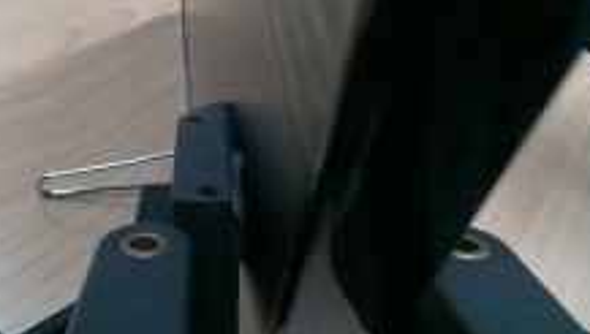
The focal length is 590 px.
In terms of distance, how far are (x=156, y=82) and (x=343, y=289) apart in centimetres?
28.3

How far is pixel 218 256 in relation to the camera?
8.4 cm

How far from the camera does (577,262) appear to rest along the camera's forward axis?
39.3cm

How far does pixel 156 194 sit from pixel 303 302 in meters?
0.037

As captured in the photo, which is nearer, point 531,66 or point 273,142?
point 531,66

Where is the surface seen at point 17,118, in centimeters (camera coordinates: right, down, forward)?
(-13.7, -2.4, 27.4)

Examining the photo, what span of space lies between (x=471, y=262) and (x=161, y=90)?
273mm

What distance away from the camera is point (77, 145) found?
0.917ft

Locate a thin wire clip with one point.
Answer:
(99,177)

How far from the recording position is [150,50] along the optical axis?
1.127 ft

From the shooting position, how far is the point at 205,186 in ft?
0.279

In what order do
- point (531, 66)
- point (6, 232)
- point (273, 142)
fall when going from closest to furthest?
1. point (531, 66)
2. point (273, 142)
3. point (6, 232)

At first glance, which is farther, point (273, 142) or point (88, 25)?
point (88, 25)

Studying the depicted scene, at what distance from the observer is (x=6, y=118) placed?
271 millimetres

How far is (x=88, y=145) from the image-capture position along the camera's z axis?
0.926 ft

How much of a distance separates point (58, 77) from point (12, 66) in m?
0.024

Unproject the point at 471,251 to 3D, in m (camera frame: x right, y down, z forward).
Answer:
(0.022, 0.011, 0.081)

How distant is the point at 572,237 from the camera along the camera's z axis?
406mm
